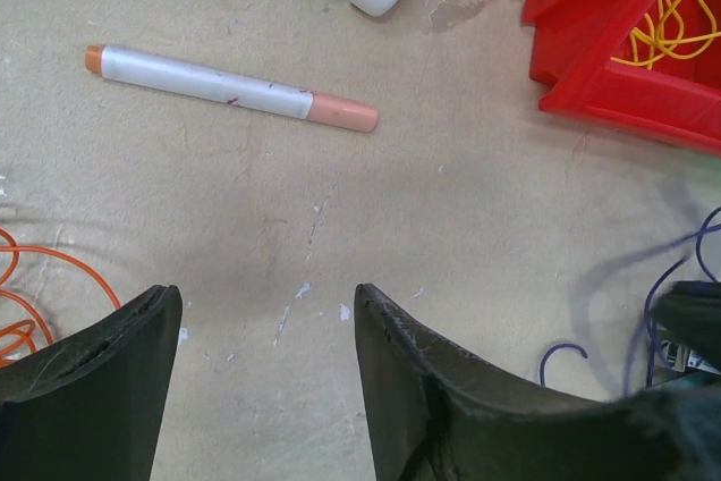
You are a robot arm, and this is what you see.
Query: How far laterally do the gripper fingers have to travel to be aligned with the red plastic bin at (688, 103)?
Result: 184 millimeters to the right
Query: Gripper pointing at the pink cap with under 40 millimeters of offset from its axis? (yes/no)
Result: yes
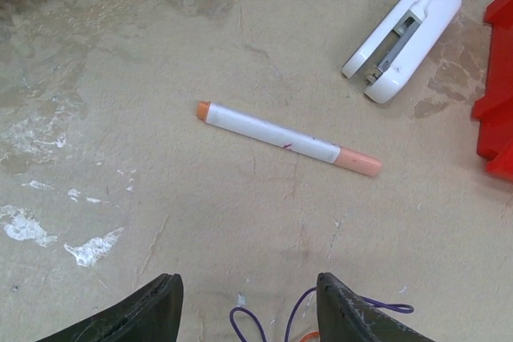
Query: How far laterally do the gripper fingers have to travel to be aligned with the small white stapler at (399, 44)?
Result: 95 millimeters to the right
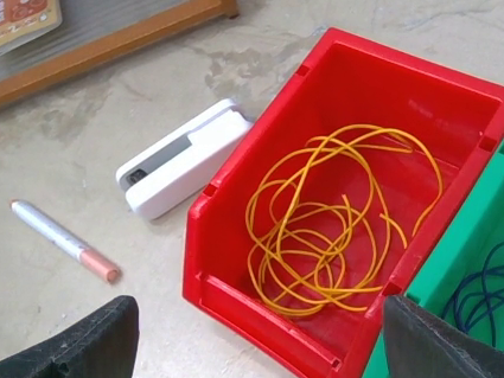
Query: How far laterally do the gripper fingers have to travel to be aligned with the wooden rack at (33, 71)?
Result: 199 millimeters to the left
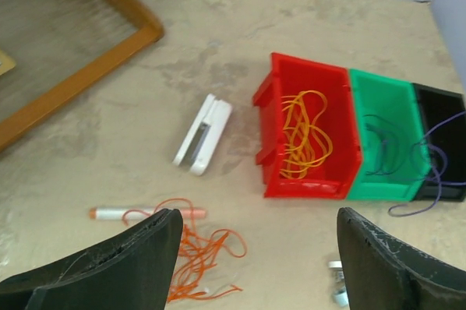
Query: How far laterally do the gripper fingers have to travel to be aligned with the white stapler?
Result: 79 millimeters to the left
